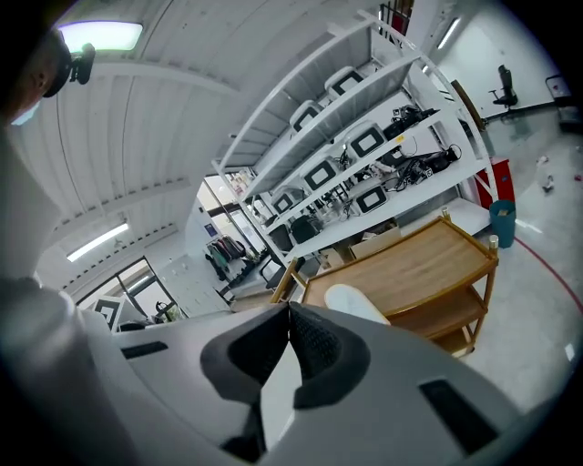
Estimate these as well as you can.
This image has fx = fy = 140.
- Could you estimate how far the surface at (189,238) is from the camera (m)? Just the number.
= 3.69
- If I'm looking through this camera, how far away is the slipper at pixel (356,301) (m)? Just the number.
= 0.34
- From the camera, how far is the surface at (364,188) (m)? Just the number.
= 1.00
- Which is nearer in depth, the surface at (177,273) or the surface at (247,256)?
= surface at (177,273)
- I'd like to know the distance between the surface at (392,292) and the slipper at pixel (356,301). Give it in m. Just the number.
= 0.11
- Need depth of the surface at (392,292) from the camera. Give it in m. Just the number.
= 0.32
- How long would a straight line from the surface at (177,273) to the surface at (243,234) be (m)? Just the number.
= 3.01
